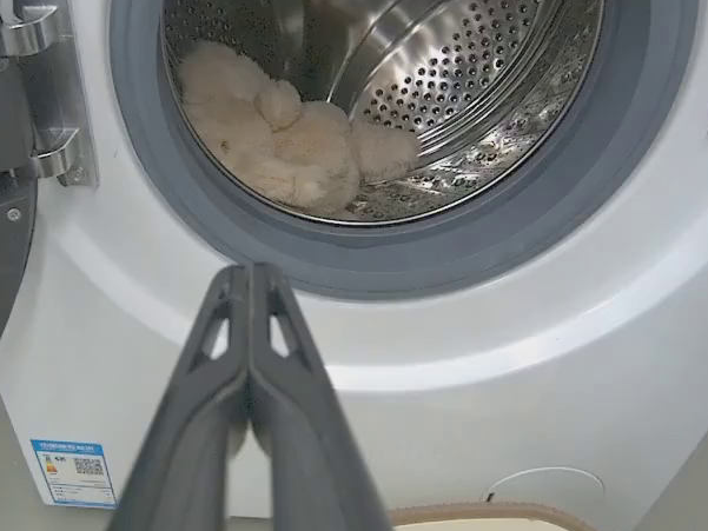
**Please compare the spot at pixel <425, 359> and the spot at pixel <681, 27> and say which is nearer to the camera.**
The spot at pixel <681, 27>

**Work out how far the spot at pixel <470, 423> is from the spot at pixel <384, 172>. Answer in cm.**
Around 25.4 cm

**How much distance separates the camera from the spot at pixel <381, 100> (cm)?**
Around 74.2 cm

**which is deeper the spot at pixel <470, 423> or the spot at pixel <384, 172>**
The spot at pixel <384, 172>

**Please determine how far apart the spot at pixel <264, 240> and the spot at pixel <425, 359> are. Answer in cm.**
Around 16.5 cm

**What's the camera's distance to the spot at pixel <702, 79> (cm)?**
Around 36.3 cm

**Distance of the spot at pixel <702, 79> relative to the spot at pixel <681, 27> (cm)?**
Around 3.9 cm

